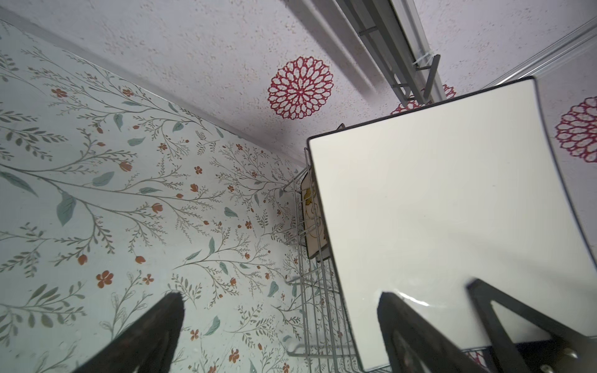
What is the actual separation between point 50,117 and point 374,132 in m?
0.429

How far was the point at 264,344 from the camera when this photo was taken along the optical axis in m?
0.343

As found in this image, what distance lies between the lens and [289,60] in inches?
18.45

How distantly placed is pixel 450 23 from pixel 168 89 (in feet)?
2.076

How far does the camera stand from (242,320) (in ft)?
1.102

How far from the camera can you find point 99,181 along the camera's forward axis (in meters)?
0.286

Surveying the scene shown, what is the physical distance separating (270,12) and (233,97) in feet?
0.625

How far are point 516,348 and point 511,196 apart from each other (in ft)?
0.433

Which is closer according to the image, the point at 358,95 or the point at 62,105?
the point at 62,105

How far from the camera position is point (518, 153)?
0.226m

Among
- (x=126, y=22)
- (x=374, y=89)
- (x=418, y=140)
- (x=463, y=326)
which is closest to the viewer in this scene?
(x=463, y=326)

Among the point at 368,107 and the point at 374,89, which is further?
the point at 368,107

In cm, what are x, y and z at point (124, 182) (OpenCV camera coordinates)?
(-23.0, -0.4, 30.8)

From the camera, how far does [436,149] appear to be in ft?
0.801

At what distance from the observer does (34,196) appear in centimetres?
23.6

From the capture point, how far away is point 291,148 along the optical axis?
0.702 meters

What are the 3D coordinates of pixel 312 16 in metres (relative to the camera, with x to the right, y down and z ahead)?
(0.061, -0.307, 0.406)

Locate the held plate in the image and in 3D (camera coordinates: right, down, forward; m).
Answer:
(436, 210), at (0.171, 0.026, 0.230)
